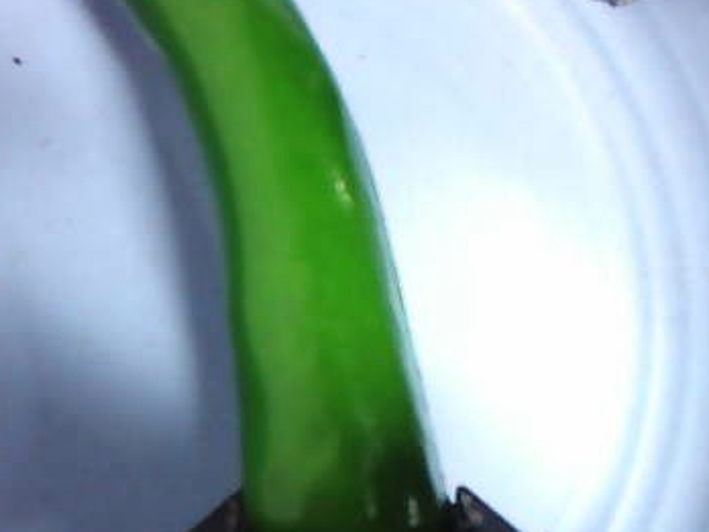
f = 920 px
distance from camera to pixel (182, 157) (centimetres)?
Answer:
~18.7 cm
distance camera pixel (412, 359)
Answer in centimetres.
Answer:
~13.4 cm
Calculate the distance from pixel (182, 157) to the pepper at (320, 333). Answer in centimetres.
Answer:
~7.4 cm
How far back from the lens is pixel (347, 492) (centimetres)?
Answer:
~11.8 cm
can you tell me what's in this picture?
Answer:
a close-up of a long, shiny green pepper lying on a smooth whitish surface with curved ridges on the right, with dark bits at the bottom edge.
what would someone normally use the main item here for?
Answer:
cooking and eating
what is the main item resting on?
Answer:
a smooth whitish surface
